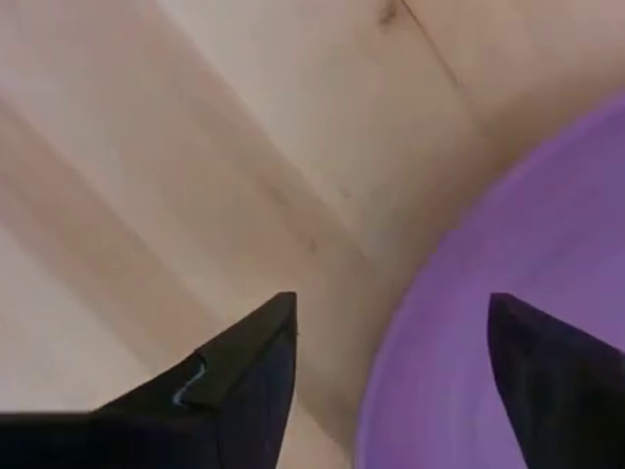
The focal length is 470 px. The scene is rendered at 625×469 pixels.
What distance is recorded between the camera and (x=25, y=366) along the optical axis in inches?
5.93

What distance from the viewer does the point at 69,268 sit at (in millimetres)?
139

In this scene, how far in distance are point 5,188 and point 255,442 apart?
0.103 metres

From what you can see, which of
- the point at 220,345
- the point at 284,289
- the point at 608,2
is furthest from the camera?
the point at 284,289

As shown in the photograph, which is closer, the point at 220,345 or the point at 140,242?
the point at 220,345

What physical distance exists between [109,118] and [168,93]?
17 millimetres

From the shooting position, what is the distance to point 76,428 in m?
0.037

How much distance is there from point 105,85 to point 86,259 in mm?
48

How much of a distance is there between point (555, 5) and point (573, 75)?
1.6 cm

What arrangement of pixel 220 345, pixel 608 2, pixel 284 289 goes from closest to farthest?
pixel 220 345
pixel 608 2
pixel 284 289

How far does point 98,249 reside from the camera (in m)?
0.136

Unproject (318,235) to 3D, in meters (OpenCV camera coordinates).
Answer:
(0.002, 0.000, 0.127)

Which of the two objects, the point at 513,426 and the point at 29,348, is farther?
the point at 29,348

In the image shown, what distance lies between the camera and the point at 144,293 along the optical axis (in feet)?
0.454

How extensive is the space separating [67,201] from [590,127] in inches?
5.19

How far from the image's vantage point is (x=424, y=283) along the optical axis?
119 millimetres

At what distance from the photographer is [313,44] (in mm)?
113

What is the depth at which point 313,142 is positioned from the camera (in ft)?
0.393

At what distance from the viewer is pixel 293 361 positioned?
0.097m

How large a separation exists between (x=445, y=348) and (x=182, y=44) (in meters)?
0.101

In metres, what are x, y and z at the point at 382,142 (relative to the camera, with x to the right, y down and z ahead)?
(0.018, -0.023, 0.117)

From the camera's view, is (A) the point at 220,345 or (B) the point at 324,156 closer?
(A) the point at 220,345

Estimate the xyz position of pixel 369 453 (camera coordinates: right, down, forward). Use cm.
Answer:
(1.6, 6.1, 13.1)
